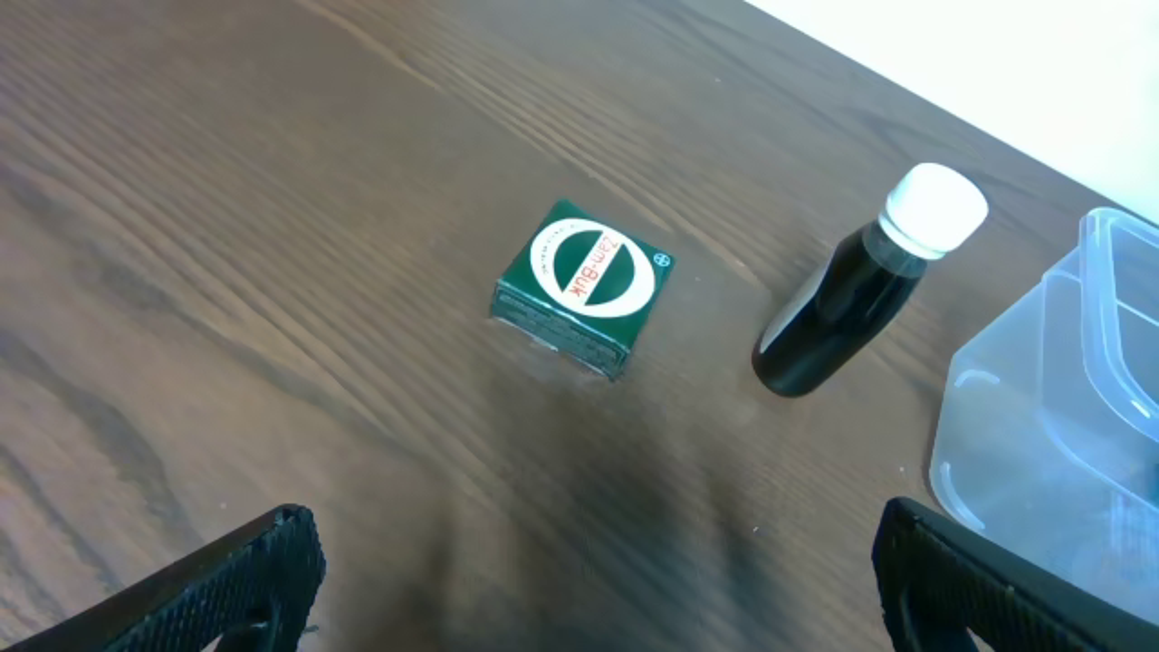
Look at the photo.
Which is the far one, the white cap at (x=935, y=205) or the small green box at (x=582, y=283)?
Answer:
small green box
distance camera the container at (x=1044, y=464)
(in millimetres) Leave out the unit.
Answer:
221
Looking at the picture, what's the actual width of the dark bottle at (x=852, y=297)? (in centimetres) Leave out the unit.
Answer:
3.3
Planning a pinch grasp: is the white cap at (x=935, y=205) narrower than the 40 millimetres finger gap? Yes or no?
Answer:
Yes.
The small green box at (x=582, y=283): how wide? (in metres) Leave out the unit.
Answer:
0.060
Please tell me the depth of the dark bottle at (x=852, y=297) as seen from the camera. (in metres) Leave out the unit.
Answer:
0.231
